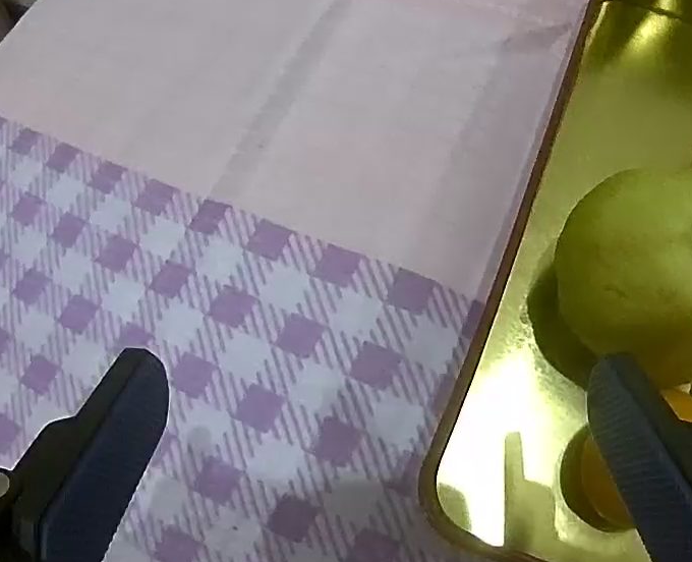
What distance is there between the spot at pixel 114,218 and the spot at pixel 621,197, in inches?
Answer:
Best guess: 6.8 in.
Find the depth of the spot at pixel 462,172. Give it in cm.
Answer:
Close to 21.5 cm.
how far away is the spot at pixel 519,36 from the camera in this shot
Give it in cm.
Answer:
23.9 cm, roughly.
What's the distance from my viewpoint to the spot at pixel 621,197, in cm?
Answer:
About 14.3 cm.
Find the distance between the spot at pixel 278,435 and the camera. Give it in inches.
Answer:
7.3 in.
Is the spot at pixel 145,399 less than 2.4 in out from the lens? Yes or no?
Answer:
No
